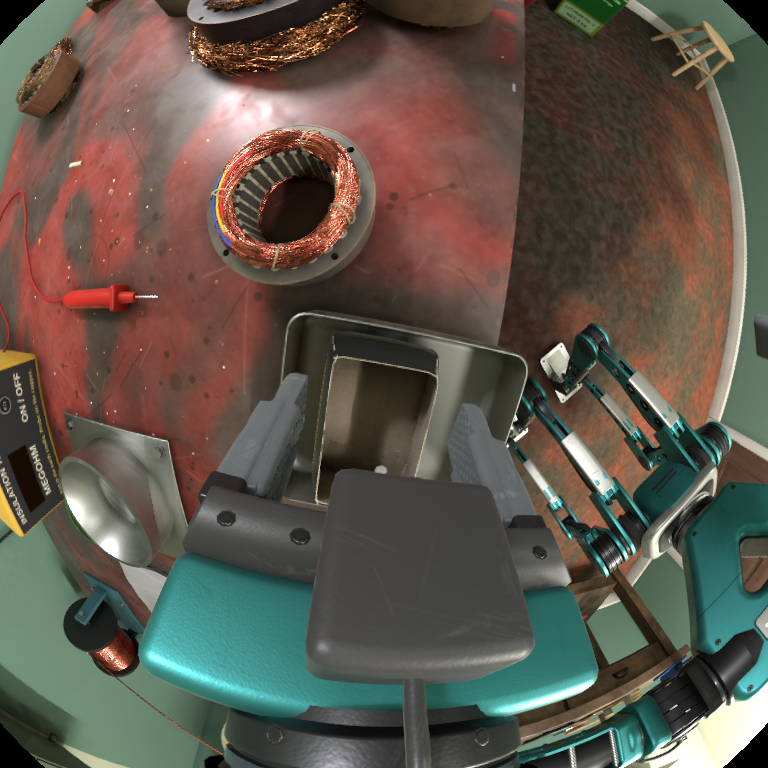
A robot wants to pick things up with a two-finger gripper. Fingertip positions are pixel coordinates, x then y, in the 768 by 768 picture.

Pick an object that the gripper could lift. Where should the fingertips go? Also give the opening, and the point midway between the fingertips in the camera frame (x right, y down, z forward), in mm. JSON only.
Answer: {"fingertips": [[240, 299], [300, 223]], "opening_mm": 59, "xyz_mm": [-69, -73, 166]}

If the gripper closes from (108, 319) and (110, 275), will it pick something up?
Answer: Yes

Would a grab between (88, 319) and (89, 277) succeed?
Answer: Yes

